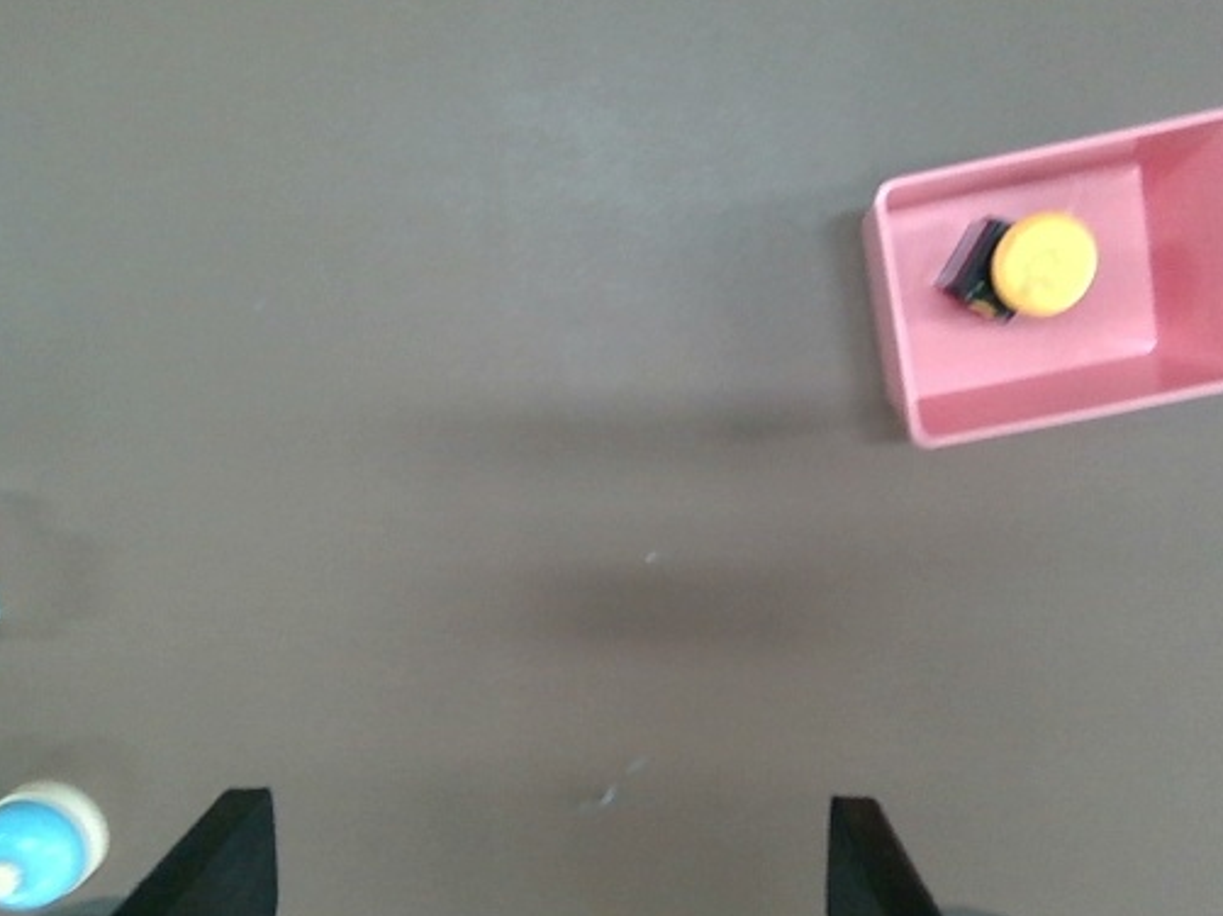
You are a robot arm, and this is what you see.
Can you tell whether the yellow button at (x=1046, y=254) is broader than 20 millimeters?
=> yes
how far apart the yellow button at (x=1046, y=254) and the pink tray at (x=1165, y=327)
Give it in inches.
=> About 4.6 inches.
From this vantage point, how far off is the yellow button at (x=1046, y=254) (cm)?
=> The depth is 36.2 centimeters.
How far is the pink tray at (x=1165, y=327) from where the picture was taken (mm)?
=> 437 millimeters, roughly.
